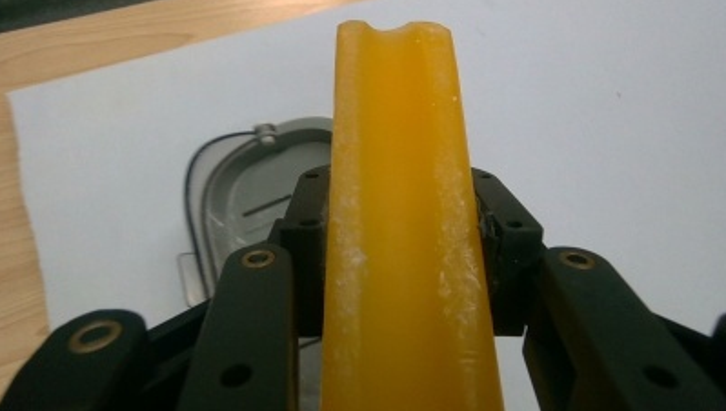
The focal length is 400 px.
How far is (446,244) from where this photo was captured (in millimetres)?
79

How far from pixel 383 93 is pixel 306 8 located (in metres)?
0.216

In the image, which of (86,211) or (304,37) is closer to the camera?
(86,211)

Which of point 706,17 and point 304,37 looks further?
point 706,17

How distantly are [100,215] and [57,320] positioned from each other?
0.177ft

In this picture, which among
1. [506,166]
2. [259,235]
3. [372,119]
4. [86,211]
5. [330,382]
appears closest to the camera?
[330,382]

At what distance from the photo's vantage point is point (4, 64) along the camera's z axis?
24.8 cm

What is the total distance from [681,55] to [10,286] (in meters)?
0.444

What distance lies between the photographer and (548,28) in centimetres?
27.7

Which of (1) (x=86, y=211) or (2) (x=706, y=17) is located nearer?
(1) (x=86, y=211)

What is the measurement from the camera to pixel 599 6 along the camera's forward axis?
0.944 ft

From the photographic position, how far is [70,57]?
0.829 ft

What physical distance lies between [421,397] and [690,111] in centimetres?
30.3

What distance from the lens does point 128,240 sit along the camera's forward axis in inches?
8.02

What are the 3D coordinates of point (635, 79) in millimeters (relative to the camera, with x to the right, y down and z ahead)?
(188, -87, 268)

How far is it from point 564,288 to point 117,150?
0.233 meters

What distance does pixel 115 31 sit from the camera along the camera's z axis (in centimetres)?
26.2

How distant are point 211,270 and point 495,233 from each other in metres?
0.126

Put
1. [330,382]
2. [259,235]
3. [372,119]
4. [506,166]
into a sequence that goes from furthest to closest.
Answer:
1. [506,166]
2. [259,235]
3. [372,119]
4. [330,382]

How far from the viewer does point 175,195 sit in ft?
0.701

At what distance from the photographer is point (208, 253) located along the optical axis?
0.169 metres

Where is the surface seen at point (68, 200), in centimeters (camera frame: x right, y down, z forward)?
(-15.5, -0.2, 20.9)

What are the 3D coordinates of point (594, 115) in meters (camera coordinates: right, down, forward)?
(0.151, -0.059, 0.255)
